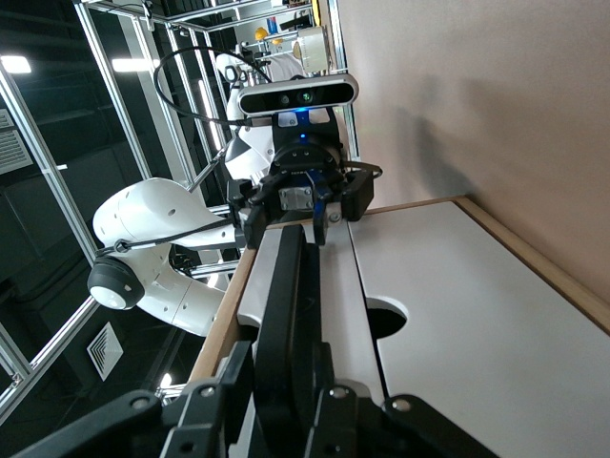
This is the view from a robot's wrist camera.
Where along the depth axis is the half-round notch at (386,316), counting from the camera? Roughly is fine.
roughly 9 inches
Give me the depth of point (516,30). Roughly is fine.
roughly 9 inches
Find the depth of point (357,366). Roughly is fine.
roughly 7 inches
quick check: point (451,29) or point (493,136) closer to cam?
point (493,136)
At what distance from the camera does point (373,140) appear? Roughly is fine.
roughly 34 inches
